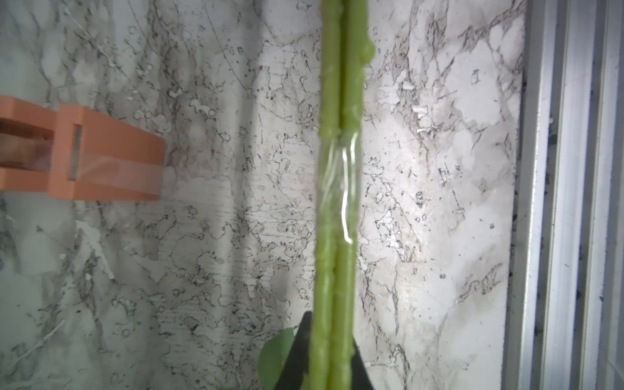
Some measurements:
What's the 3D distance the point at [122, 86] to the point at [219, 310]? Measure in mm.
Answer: 166 millimetres
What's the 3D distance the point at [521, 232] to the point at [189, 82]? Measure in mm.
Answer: 265 millimetres
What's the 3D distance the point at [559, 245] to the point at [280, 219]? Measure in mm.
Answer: 208 millimetres
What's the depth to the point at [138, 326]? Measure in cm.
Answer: 15.5 centimetres
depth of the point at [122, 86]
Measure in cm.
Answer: 15.6 centimetres
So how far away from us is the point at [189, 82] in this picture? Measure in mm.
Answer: 157 millimetres
